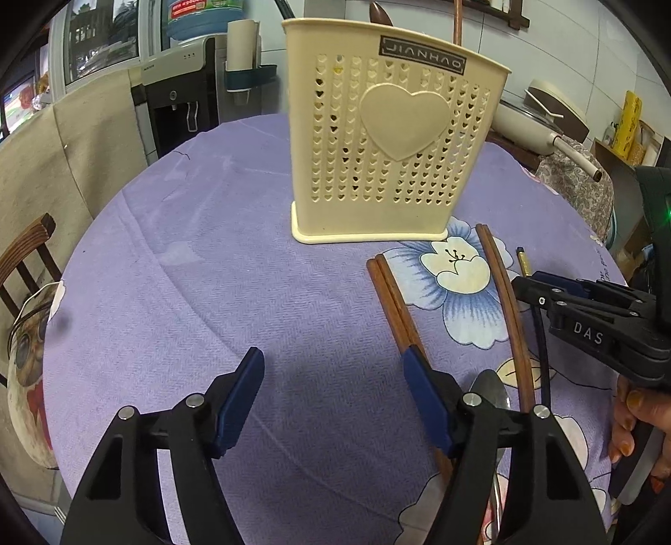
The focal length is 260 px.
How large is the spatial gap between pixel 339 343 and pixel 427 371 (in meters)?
0.06

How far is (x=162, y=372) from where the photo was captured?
11.7cm

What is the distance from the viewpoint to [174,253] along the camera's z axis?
176 mm

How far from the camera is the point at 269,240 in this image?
0.624 ft

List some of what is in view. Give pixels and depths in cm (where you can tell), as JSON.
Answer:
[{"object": "cream perforated utensil holder", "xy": [399, 154], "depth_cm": 14.2}, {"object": "gold band", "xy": [524, 260]}, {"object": "pug cushion", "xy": [25, 356]}, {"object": "metal spoon", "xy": [488, 390], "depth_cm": 10.6}]

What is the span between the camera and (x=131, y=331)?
130mm

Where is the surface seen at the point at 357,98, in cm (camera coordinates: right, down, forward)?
(1.2, -9.8, 11.2)

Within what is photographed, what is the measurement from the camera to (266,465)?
0.09 metres

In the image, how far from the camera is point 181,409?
64mm

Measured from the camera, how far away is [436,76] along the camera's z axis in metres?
0.10

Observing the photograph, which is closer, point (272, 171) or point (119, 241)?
point (119, 241)

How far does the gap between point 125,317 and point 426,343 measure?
0.664ft

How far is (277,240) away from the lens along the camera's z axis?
7.51 inches

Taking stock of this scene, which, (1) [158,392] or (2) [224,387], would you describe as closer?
(2) [224,387]

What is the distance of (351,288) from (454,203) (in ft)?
0.35

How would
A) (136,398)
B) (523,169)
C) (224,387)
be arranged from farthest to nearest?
(523,169)
(136,398)
(224,387)

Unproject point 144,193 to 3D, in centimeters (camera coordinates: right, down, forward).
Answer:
(-23.2, -10.8, 23.6)

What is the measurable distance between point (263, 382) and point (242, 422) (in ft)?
0.14
